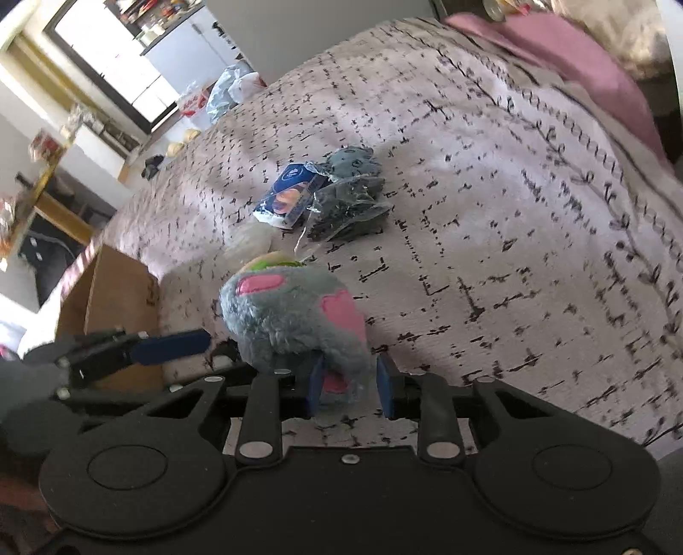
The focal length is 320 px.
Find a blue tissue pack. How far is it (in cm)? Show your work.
Location: (283, 205)
Edges: (268, 223), (309, 170)
Apparent size = sqrt((309 - 268)^2 + (223 - 170)^2) = 67 px
Actual size ≈ 6.6 cm
Depth = focal length * actual size / apparent size = 320 * 6.6 / 67 = 31.5 cm
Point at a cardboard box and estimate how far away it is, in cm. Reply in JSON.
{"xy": [115, 293], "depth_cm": 27.8}
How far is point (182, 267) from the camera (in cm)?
35.1
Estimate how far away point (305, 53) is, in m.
1.199
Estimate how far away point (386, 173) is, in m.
0.288
